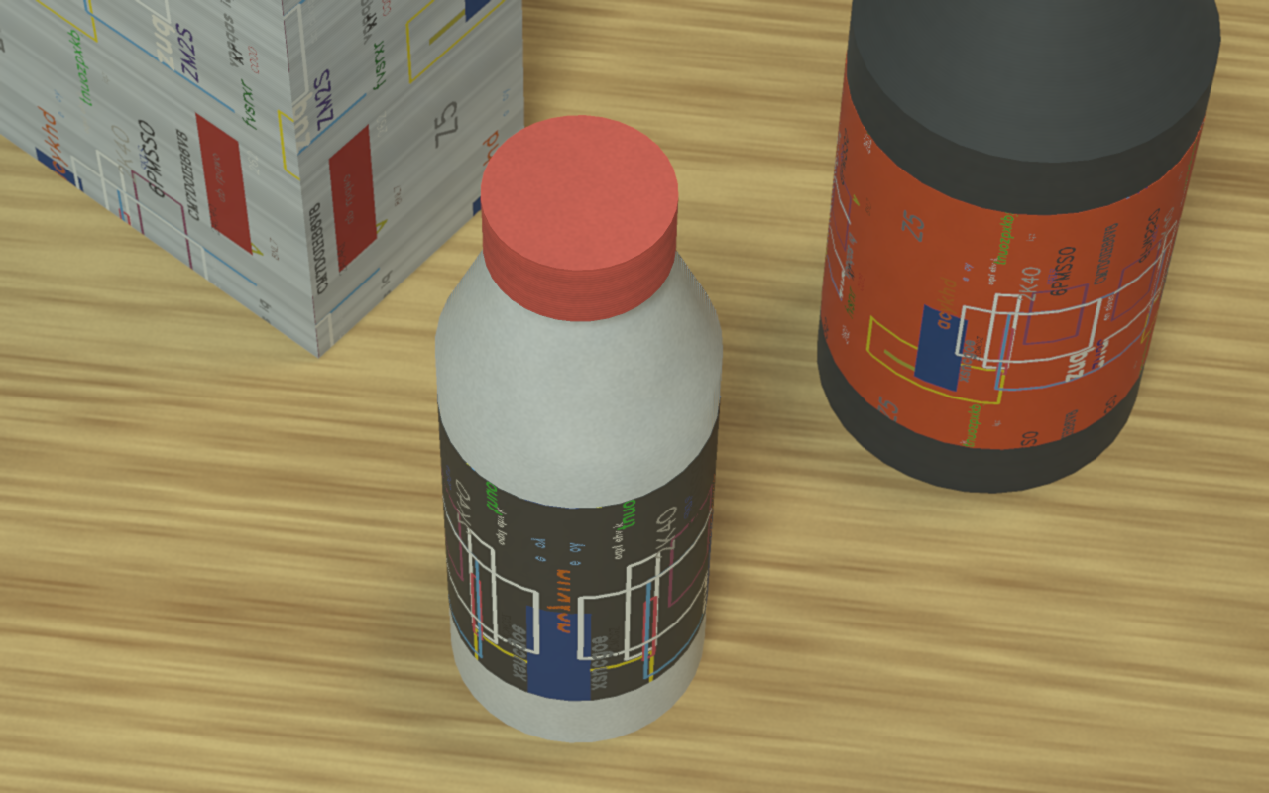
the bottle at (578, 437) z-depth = 524 mm
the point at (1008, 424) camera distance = 614 mm
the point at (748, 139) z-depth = 681 mm
